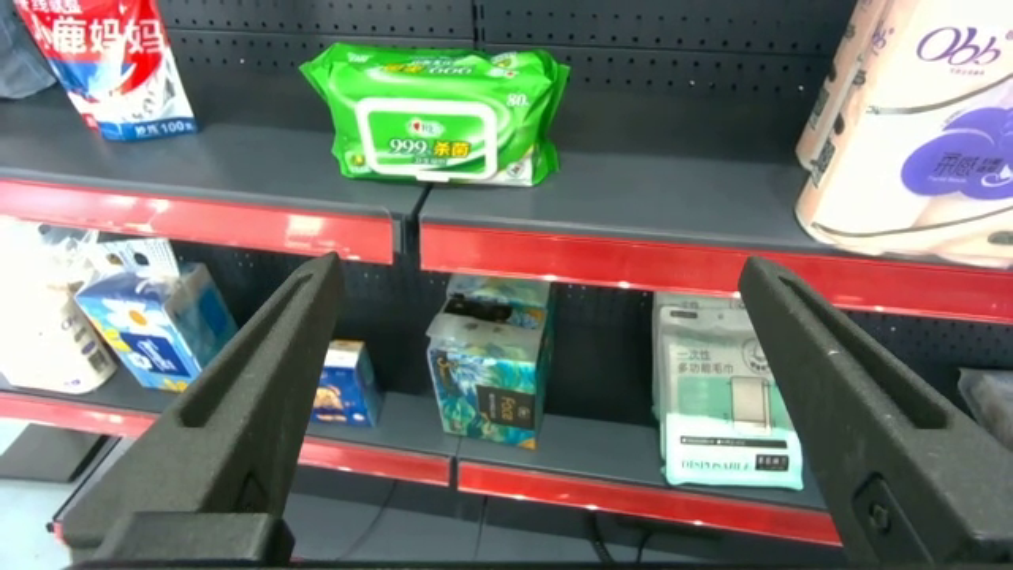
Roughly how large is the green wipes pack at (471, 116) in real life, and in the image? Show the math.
Actual size ≈ 18.4 cm
Endpoints: (331, 111), (551, 119)
Size in pixels = √((551 - 331)² + (119 - 111)²) = 220 px
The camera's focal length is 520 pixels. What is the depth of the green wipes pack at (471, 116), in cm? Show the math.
Distance from the camera = focal length × actual size / size in pixels = 520 × 18.4 / 220 = 43.5 cm
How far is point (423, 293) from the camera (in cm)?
82.2
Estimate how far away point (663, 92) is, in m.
0.608
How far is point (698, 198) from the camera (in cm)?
45.7
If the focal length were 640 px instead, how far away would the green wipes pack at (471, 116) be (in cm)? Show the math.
Distance from the camera = focal length × actual size / size in pixels = 640 × 18.4 / 220 = 53.5 cm
